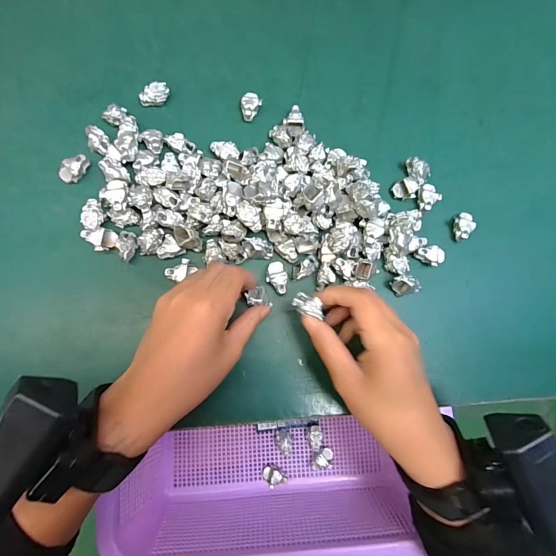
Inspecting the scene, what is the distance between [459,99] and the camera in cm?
33.0

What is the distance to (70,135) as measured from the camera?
11.68 inches

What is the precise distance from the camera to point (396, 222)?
27.8 centimetres

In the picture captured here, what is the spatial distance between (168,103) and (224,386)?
0.247 meters

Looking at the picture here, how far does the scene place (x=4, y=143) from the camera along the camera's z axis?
11.77 inches

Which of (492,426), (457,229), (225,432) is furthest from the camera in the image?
(225,432)

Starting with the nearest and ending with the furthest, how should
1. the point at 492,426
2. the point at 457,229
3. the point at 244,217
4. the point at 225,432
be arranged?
the point at 492,426 < the point at 244,217 < the point at 457,229 < the point at 225,432

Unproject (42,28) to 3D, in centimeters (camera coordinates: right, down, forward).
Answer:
(-21.1, -22.4, 31.4)

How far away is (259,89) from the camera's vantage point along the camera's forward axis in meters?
0.313

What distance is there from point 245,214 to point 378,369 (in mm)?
146

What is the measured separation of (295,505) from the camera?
1.143ft

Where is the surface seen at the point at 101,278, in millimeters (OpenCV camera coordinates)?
(-142, 0, 283)

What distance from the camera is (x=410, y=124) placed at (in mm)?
322

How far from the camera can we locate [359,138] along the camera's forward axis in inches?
12.50

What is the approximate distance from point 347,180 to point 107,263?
20.7cm

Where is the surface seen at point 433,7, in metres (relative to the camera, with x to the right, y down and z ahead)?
(0.151, -0.262, 0.340)

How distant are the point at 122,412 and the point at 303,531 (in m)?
0.241

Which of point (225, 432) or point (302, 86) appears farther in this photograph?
point (225, 432)

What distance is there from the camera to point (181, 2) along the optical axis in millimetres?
323

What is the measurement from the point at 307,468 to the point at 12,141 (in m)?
0.410

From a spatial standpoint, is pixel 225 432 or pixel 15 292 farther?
pixel 225 432

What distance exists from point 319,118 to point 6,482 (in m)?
0.329

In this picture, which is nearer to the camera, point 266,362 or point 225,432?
point 266,362
